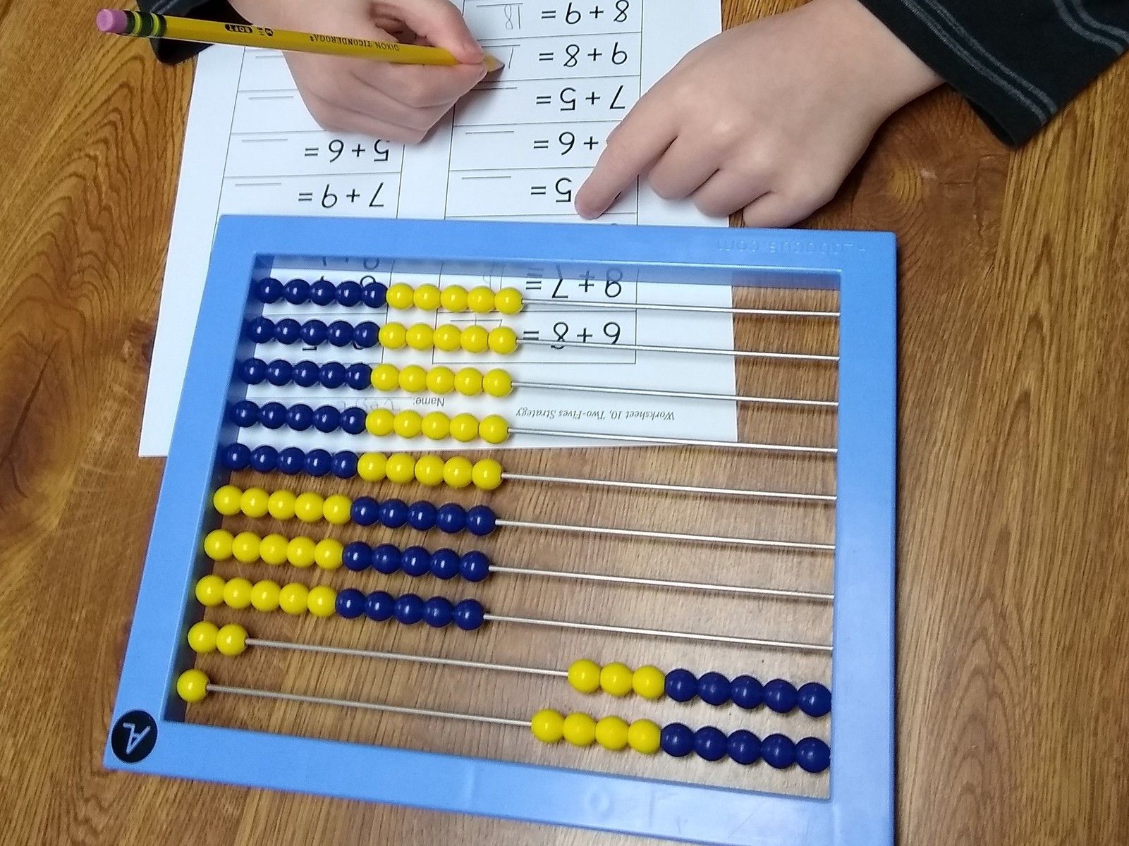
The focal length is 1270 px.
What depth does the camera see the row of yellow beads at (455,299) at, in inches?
I'd say 20.0 inches.
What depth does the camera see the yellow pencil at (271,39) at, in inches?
I'd say 17.1 inches.
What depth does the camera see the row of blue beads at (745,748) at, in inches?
I'd say 17.0 inches.
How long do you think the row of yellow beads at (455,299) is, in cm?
around 5.5 centimetres
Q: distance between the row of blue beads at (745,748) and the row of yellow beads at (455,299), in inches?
Approximately 8.1 inches.
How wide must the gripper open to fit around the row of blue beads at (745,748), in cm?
About 1.1 centimetres across.
